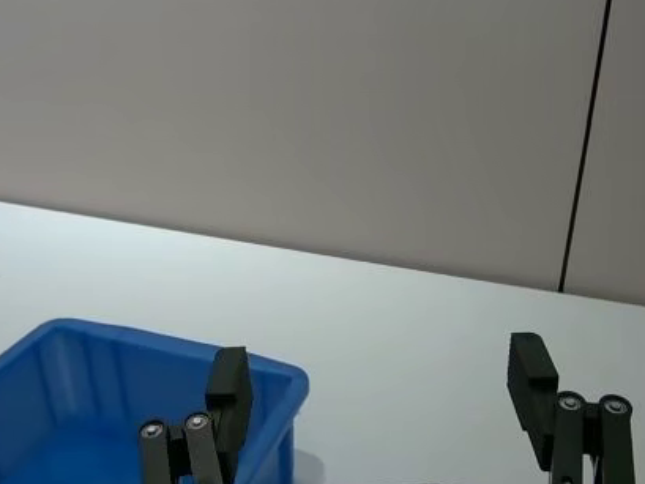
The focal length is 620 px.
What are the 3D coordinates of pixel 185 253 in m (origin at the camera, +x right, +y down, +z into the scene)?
(-0.133, 0.010, 0.620)

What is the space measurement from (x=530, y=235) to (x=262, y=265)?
0.817 ft

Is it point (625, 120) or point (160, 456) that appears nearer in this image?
point (160, 456)

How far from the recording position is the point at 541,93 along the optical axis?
48.6 centimetres

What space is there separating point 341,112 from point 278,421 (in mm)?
312

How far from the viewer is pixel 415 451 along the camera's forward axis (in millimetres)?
397

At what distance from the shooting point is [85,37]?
0.60 metres

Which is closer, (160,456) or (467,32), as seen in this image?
(160,456)

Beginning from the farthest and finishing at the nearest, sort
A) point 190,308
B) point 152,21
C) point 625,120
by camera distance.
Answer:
point 152,21, point 190,308, point 625,120

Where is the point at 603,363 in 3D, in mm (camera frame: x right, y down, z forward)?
(210, 91, 457)

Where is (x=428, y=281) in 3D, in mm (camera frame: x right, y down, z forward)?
(97, 35, 566)

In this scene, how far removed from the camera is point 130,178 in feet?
2.18

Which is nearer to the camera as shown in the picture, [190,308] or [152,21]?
[190,308]

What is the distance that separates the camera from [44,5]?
598mm

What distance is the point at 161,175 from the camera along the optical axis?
0.65 meters

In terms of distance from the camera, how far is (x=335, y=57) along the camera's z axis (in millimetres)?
537

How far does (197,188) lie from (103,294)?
144 millimetres

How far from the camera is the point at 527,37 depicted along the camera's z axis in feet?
1.54

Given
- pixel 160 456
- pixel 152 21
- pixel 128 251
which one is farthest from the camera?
pixel 128 251

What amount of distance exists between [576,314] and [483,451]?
0.572 feet

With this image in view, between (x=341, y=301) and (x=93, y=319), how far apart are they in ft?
0.67

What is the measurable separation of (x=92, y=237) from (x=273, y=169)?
20.5cm

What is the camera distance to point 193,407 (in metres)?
0.39
